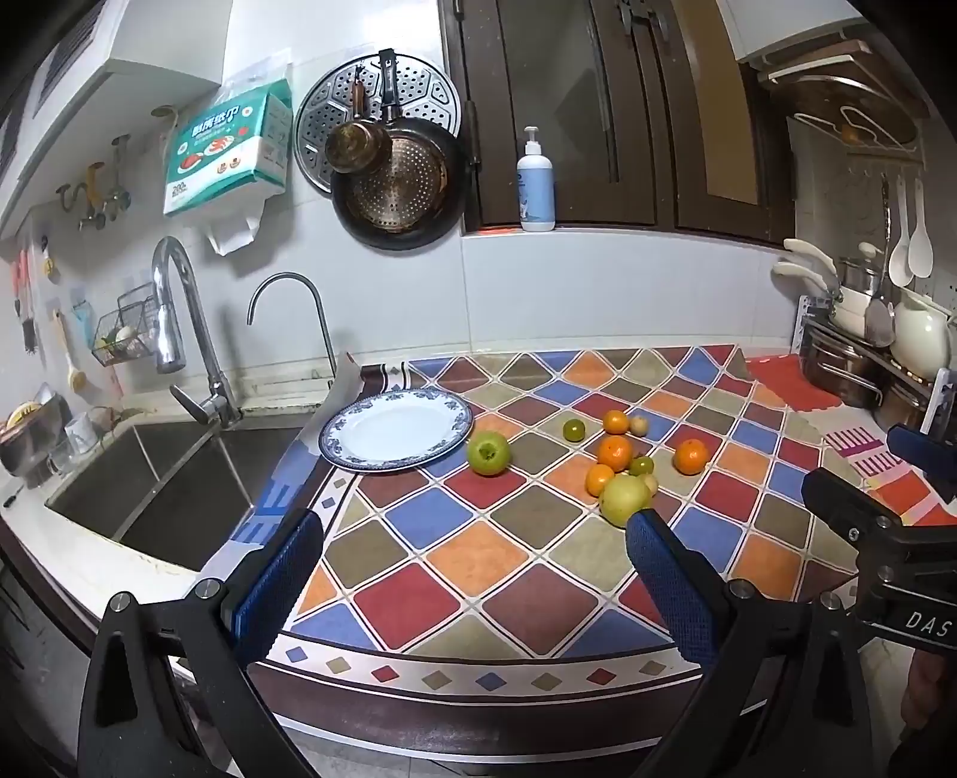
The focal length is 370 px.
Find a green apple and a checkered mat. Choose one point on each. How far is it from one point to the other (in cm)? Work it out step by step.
Green apple: pixel (488, 453), depth ≈ 39.0 cm
Checkered mat: pixel (497, 569), depth ≈ 29.1 cm
Offset across the image ≈ 8.8 cm
Depth offset = 39.0 − 29.1 = 9.9 cm
Total distance = √(offset across the image² + depth offset²) = √(8.8² + 9.9²) = 13.2 cm
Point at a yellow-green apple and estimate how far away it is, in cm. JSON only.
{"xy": [624, 498], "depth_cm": 30.0}
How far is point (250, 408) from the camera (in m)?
0.645
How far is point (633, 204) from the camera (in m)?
0.562
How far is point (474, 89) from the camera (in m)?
0.471
